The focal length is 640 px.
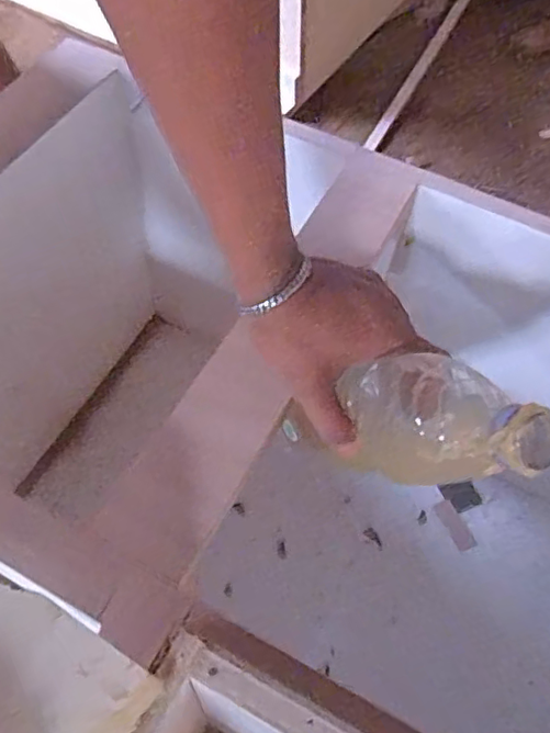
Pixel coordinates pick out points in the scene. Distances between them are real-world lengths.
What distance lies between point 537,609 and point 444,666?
12.5 cm

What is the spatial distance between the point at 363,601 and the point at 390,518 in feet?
0.34

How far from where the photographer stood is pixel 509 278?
55.6 cm

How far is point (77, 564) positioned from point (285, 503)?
1.391 feet

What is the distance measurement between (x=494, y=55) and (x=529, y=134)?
0.21 meters

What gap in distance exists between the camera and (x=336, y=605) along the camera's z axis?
2.293 ft

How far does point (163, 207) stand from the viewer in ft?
2.29

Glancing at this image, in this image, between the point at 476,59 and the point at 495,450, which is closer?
the point at 495,450

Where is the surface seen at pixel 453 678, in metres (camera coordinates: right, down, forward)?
(0.191, 0.334, 0.671)

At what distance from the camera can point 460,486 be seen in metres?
0.78

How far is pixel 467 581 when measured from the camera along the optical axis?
725mm

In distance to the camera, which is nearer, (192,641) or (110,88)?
(192,641)

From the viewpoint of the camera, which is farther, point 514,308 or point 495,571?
point 495,571

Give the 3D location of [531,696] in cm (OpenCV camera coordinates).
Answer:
(27.0, 34.7, 66.0)

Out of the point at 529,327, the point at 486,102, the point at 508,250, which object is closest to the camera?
the point at 508,250

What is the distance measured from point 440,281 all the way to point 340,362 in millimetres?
238

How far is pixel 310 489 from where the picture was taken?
757 mm

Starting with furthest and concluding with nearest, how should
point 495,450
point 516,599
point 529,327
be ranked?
1. point 516,599
2. point 529,327
3. point 495,450

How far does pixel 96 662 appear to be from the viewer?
27.4 cm

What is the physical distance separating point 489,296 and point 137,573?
401 mm

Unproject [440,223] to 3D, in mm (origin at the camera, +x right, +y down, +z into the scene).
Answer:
(138, -119, 547)

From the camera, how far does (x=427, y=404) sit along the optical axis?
35.3 cm

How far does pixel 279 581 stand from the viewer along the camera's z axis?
705mm
